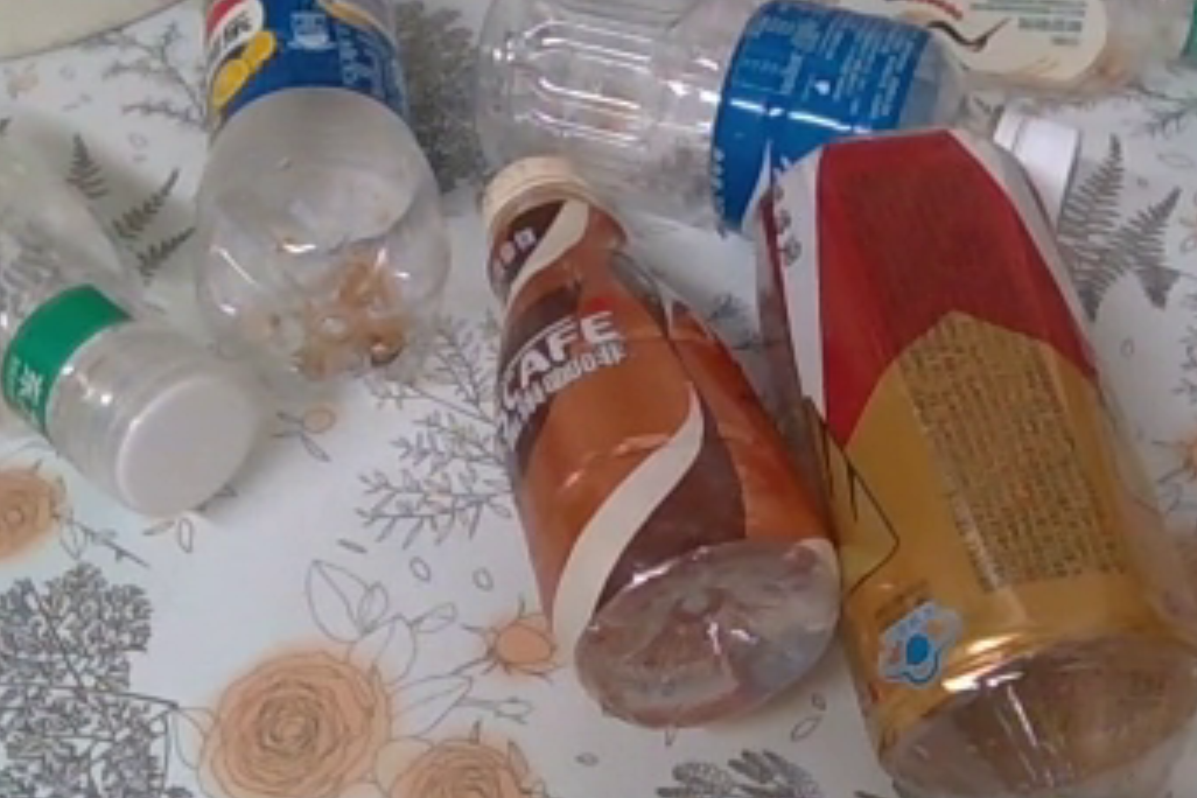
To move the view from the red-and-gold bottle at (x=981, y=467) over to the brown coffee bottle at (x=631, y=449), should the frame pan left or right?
Left.
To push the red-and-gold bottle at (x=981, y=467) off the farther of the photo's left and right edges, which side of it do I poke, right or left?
Right.
